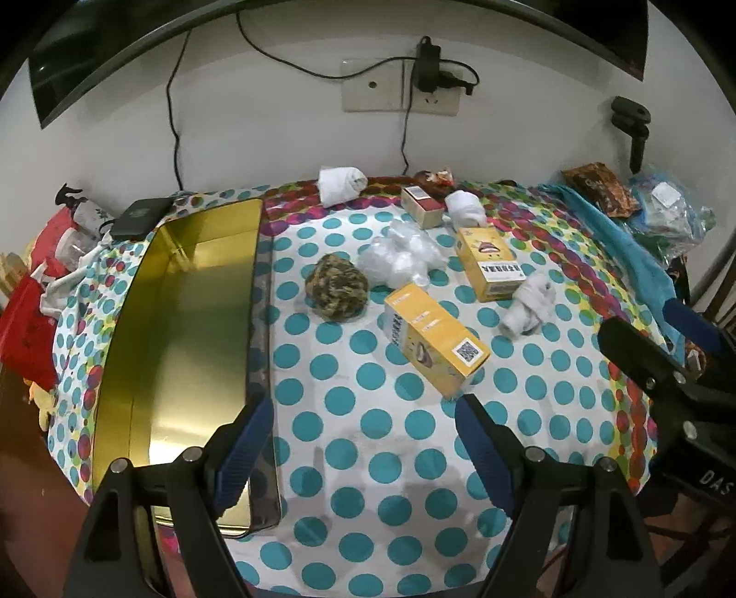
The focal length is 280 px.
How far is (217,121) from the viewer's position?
0.316 meters

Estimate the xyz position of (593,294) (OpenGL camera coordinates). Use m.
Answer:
(0.299, 0.030, -0.276)

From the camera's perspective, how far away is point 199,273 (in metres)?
0.302

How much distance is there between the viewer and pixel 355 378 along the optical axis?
0.229m

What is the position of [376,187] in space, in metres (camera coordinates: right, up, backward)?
(0.021, 0.198, -0.398)

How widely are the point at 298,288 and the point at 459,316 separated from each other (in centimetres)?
16.5

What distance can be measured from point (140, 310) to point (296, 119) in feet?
1.099

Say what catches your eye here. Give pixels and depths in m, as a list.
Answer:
- gold tin (184, 331): 0.253 m
- yellow box (435, 338): 0.191 m

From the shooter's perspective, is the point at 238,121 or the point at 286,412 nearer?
the point at 286,412

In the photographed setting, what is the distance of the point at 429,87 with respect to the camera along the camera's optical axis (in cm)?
26.1

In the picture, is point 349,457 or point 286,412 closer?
point 349,457

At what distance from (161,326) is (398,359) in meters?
0.257

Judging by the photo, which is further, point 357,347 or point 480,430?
point 357,347

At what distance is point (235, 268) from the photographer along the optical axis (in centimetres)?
30.3

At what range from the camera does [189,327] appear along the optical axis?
0.257 m

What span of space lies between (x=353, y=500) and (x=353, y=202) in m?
0.357

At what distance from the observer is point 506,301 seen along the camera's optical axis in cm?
27.1

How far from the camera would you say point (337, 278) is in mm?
231
